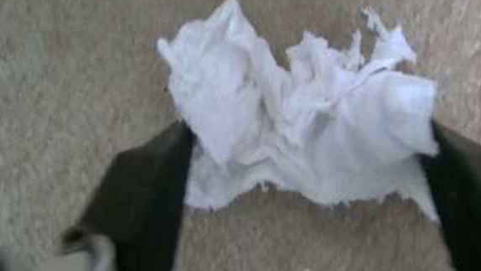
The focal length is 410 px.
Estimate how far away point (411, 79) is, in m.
0.107
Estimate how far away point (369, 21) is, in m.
0.135
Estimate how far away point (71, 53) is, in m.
0.133
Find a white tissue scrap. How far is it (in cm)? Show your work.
Pixel: (332, 129)
Edge pixels: (174, 101), (430, 113)
Size in the image = √((430 - 174)² + (113 - 101)²) = 256 px
Actual size ≈ 7.2 cm
Depth = focal length · actual size / size in the image = 410 · 7.2 / 256 = 11.5 cm
